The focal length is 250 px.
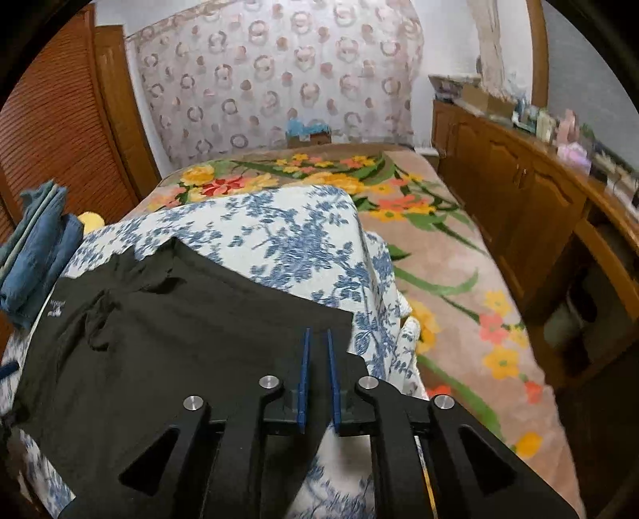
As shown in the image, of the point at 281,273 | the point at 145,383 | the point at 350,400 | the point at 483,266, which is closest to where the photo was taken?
the point at 350,400

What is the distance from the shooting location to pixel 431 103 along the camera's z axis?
1515mm

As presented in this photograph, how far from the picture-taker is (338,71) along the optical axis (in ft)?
4.60

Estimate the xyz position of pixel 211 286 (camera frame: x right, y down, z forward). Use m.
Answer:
(-0.088, 0.011, 0.196)

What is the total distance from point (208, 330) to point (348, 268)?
12.0 centimetres

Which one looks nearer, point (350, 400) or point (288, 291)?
point (350, 400)

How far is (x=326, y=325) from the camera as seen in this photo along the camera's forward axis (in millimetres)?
162

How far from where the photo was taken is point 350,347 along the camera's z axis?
152 mm

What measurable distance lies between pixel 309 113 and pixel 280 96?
0.27 meters

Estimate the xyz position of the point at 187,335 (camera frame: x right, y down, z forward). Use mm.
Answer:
(-93, 45, 159)

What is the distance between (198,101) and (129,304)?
6.950 ft

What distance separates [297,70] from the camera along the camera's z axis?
1.40 m

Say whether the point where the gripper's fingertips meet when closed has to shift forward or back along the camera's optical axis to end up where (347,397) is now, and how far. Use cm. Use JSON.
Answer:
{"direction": "back", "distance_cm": 5.6}

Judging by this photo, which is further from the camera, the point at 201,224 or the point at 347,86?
the point at 347,86

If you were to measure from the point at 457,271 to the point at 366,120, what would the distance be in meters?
1.64

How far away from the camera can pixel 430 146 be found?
175.8 cm

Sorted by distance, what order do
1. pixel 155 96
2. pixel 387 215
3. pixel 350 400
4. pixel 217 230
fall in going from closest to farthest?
pixel 350 400, pixel 217 230, pixel 387 215, pixel 155 96

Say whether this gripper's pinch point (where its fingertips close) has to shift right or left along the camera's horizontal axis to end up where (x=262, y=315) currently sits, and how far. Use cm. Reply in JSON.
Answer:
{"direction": "left", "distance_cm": 4.0}

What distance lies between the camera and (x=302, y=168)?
1045 millimetres

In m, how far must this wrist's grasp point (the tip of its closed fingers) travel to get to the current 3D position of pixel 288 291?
0.07

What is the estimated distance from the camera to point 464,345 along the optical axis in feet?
1.34

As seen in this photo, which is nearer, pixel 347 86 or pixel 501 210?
pixel 501 210

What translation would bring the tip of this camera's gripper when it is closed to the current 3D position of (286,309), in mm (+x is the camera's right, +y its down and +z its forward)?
(-23, -11, 45)

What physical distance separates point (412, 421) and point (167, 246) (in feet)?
0.87

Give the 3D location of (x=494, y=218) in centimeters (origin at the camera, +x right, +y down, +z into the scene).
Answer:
(98.0, -30.3, 109.6)

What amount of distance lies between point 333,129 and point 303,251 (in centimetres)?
189.2

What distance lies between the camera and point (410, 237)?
0.64 metres
